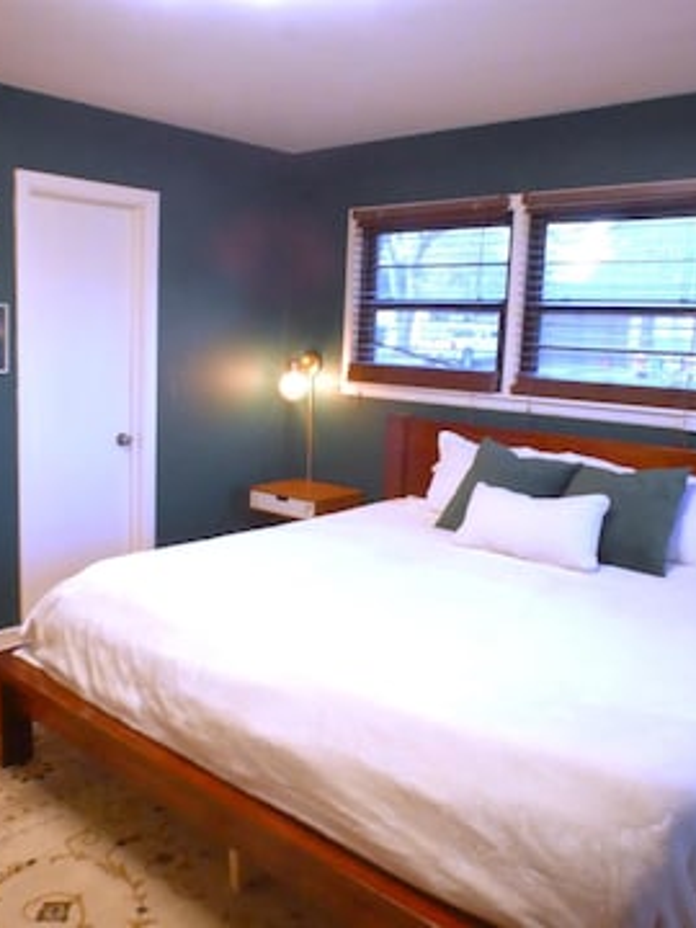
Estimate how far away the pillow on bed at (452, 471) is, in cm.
380.7
